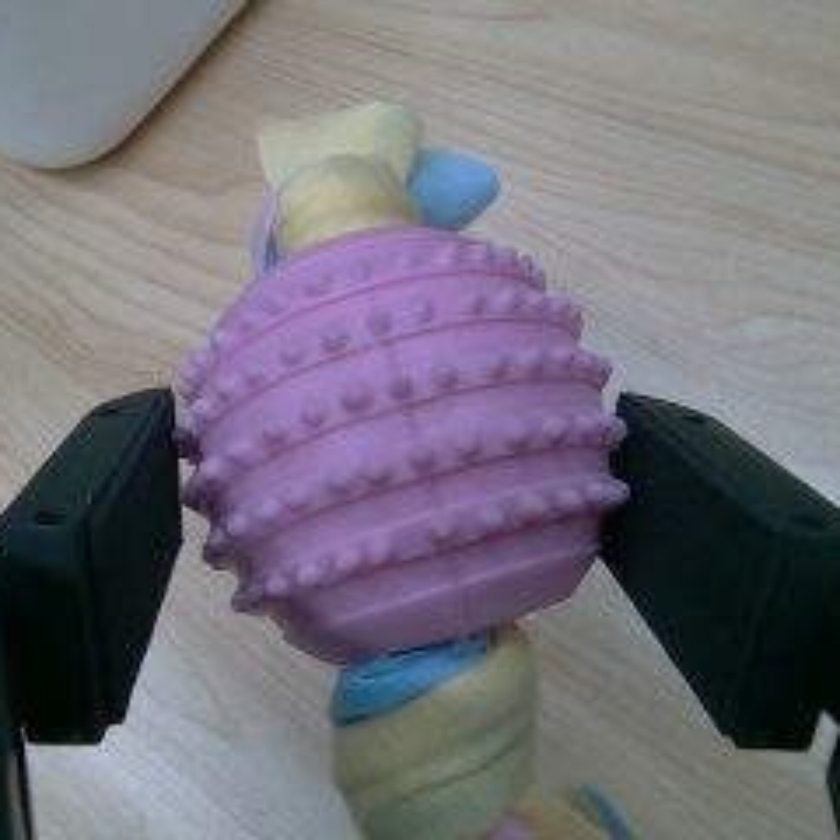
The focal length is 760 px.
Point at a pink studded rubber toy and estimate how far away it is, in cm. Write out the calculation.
Pixel: (400, 435)
Edges: (353, 237), (442, 637)
Span in the image = √((442 - 353)² + (637 - 237)²) = 410 px
Real span ≈ 4.5 cm
Depth = focal length · real span / span in the image = 760 · 4.5 / 410 = 8.3 cm
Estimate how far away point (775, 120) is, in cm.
21.4
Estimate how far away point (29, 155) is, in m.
0.24
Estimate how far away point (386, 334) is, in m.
0.08
